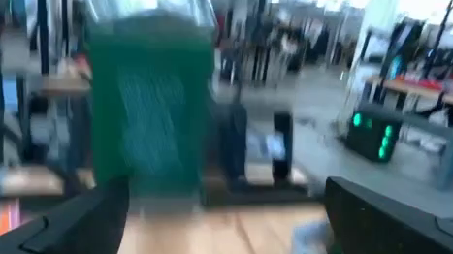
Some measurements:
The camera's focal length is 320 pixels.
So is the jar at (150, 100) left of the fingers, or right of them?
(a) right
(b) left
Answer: b
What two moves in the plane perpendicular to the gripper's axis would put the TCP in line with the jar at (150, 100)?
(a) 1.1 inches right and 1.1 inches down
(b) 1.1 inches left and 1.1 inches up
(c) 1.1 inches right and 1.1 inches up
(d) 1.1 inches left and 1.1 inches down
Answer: b
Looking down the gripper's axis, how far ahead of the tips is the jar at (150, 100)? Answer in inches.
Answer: 0.6 inches.
